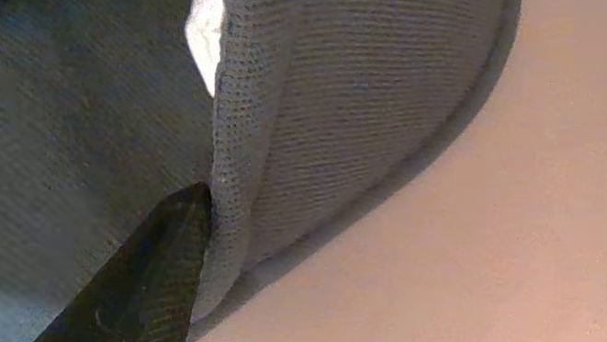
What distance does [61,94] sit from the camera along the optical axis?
17.9 cm

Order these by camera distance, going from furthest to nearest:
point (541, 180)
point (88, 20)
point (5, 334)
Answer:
1. point (541, 180)
2. point (88, 20)
3. point (5, 334)

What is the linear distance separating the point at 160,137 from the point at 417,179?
8.7 cm

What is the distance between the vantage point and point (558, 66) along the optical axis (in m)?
0.245

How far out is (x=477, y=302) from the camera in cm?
20.3

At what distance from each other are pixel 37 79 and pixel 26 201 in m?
0.034

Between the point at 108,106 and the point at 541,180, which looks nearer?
the point at 108,106

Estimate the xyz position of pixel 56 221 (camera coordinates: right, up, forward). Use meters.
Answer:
(-0.065, -0.014, 0.170)

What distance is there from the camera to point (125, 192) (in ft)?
0.580

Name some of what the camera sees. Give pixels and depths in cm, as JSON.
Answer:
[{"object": "shoe shelf", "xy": [572, 199], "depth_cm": 22.9}, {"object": "slippers", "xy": [85, 80], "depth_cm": 18.2}]

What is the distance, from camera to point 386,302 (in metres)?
0.192

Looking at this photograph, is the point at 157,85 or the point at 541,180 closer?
the point at 157,85

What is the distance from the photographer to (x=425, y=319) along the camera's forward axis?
0.194 meters

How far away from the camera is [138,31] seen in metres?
0.188

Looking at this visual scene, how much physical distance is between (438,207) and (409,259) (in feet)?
0.078

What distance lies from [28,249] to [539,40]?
204 mm

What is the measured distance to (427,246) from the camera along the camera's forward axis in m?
0.203

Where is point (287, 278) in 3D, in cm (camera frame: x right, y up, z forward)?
(-0.4, -3.3, 18.4)
